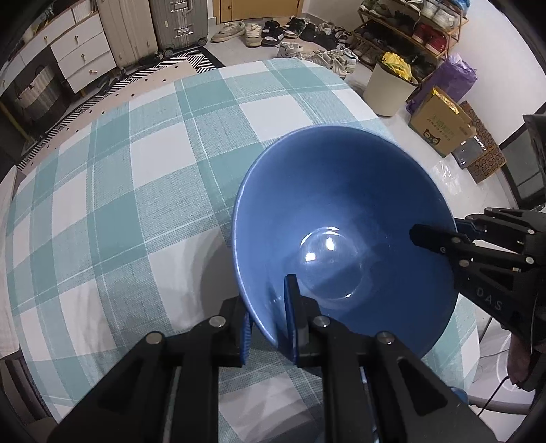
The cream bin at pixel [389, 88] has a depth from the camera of 748mm.
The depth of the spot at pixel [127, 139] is 211mm.
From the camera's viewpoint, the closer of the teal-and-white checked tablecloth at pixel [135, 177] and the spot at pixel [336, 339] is the spot at pixel [336, 339].
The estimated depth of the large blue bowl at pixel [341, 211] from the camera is 179mm.
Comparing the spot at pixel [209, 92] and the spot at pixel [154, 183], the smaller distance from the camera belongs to the spot at pixel [154, 183].
